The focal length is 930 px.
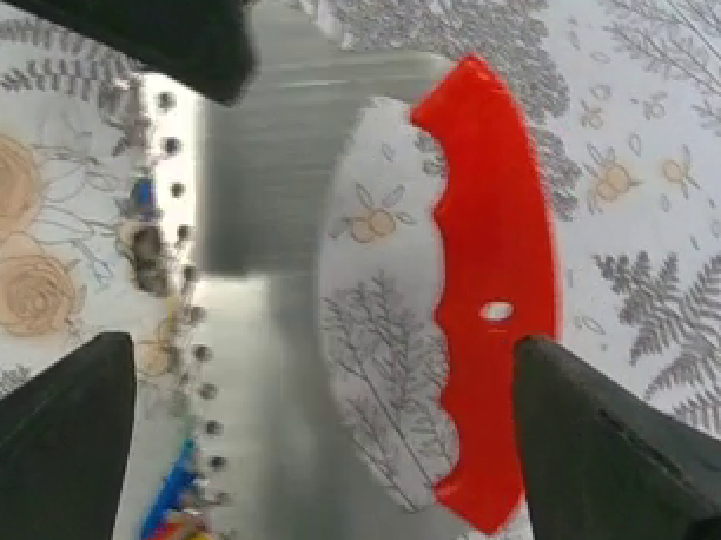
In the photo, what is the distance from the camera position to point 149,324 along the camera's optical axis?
29.1cm

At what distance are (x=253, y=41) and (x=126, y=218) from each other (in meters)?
0.127

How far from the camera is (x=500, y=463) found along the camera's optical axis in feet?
0.727

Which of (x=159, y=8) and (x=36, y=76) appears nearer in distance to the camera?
(x=159, y=8)

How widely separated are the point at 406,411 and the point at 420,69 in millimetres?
139

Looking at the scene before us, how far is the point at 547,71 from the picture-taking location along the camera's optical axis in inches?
14.10

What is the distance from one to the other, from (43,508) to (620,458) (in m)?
0.063

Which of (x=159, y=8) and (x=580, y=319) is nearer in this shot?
(x=159, y=8)

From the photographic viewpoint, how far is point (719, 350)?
0.336 meters

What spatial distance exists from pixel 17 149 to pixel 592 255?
0.666 ft

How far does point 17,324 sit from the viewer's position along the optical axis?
0.924 feet

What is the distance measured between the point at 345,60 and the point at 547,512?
105 mm

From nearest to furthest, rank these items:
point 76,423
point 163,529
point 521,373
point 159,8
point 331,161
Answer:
point 76,423 < point 521,373 < point 159,8 < point 331,161 < point 163,529

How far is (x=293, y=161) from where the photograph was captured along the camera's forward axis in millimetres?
199

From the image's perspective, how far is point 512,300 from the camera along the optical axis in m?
0.208

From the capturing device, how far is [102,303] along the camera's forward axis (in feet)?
0.950

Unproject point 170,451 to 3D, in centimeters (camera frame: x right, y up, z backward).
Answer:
(-5.8, -5.5, -28.1)

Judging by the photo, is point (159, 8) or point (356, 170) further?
point (356, 170)

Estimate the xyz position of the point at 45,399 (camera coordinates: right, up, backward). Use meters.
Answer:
(-0.038, -0.016, -0.110)

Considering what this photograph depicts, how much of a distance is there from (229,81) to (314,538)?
115mm

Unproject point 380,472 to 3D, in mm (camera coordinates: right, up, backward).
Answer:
(6, -64, -295)

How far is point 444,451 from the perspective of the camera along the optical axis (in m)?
0.300

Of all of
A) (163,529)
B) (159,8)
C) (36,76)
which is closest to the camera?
(159,8)
